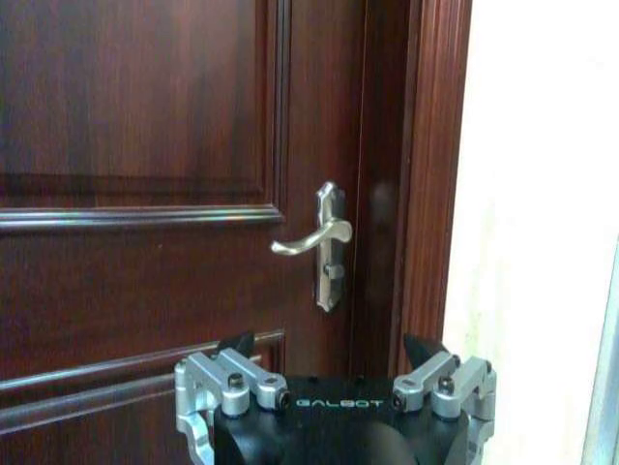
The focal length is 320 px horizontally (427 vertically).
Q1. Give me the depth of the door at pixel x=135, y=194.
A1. 387 millimeters

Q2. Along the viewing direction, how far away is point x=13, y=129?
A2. 333 millimeters

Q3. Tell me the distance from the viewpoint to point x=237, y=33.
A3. 411 millimeters

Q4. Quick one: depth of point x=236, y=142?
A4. 429 millimeters

